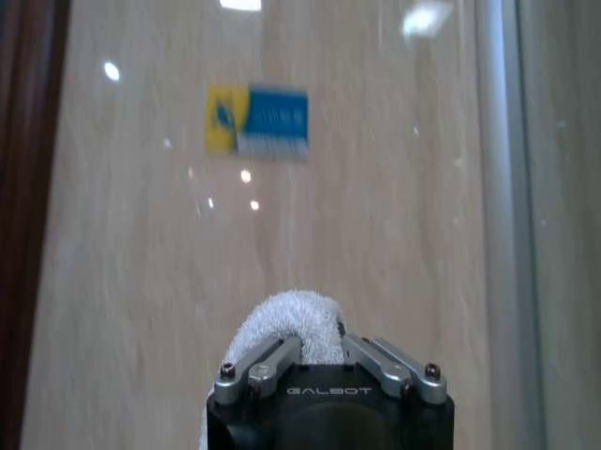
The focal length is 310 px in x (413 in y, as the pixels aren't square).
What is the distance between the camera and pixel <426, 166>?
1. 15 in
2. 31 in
1.
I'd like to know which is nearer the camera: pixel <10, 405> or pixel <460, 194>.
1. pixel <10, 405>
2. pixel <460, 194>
1.
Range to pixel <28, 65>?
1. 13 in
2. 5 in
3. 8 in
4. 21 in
1.
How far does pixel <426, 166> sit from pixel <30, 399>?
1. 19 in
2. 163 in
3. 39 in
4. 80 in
1.
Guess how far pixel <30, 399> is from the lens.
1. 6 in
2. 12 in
2.
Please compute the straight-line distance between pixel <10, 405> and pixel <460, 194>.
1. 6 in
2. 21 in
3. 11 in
2.
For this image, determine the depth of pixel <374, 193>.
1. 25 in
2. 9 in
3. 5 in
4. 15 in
4.
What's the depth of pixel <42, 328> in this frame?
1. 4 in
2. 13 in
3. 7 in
2.
